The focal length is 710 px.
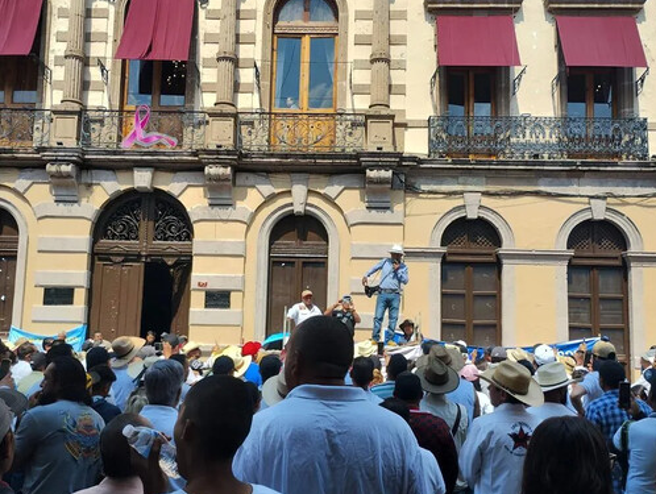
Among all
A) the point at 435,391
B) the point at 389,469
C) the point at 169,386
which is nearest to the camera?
the point at 389,469

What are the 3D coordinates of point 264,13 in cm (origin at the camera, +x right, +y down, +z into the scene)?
(-169, -617, 1872)

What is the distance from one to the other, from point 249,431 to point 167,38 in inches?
664

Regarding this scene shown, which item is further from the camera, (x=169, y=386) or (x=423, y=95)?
(x=423, y=95)

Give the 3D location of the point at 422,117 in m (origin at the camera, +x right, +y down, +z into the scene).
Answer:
(2.43, -3.33, 18.29)

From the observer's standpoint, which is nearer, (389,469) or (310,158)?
(389,469)

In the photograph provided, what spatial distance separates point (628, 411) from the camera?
6.53 m

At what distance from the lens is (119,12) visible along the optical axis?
61.6 feet

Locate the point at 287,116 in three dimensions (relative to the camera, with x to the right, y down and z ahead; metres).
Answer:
(-1.03, -3.35, 18.16)

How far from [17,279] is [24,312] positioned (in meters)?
0.86

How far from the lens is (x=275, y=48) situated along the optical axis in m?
18.9

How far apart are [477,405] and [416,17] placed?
13439mm

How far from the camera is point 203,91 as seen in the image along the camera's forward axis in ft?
60.6

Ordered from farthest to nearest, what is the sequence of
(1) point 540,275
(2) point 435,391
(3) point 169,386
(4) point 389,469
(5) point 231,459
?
(1) point 540,275, (2) point 435,391, (3) point 169,386, (4) point 389,469, (5) point 231,459

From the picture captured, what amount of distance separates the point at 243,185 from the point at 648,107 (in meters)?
10.5

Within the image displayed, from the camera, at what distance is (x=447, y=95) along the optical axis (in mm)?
18555

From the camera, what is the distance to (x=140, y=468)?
3.12 m

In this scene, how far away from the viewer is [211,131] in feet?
57.8

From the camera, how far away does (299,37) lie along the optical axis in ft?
62.4

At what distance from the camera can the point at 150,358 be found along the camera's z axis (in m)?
8.08

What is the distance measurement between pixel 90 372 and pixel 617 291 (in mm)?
14739

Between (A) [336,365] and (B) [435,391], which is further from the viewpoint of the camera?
(B) [435,391]

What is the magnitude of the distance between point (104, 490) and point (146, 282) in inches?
646
